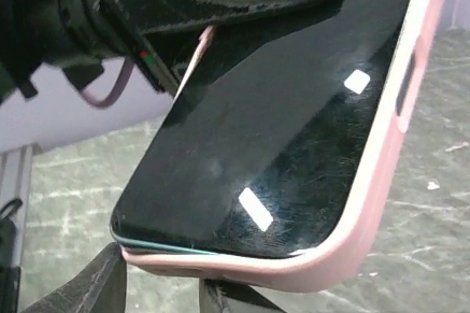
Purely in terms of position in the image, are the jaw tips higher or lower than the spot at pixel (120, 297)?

Higher

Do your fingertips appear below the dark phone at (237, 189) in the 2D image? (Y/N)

Y

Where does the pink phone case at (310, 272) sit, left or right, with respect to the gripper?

Right

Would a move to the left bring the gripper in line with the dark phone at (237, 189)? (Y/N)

N

